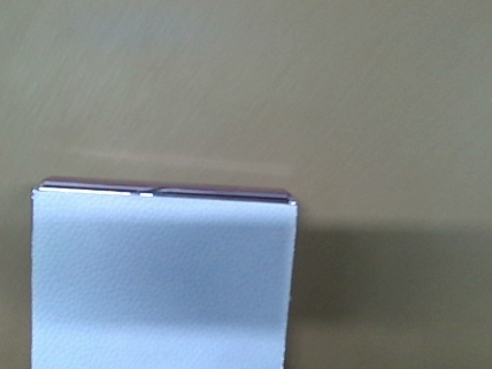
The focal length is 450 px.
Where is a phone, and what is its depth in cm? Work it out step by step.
Position in the image: (162, 282)
Edges: (32, 320), (285, 332)
Size in pixels = √((285 − 32)² + (332 − 320)²) = 253 px
Real size ≈ 7.5 cm
Depth = focal length × real size / size in pixels = 450 × 7.5 / 253 = 13.3 cm
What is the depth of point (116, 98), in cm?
14.1
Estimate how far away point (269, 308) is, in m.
0.130
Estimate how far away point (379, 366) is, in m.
0.150
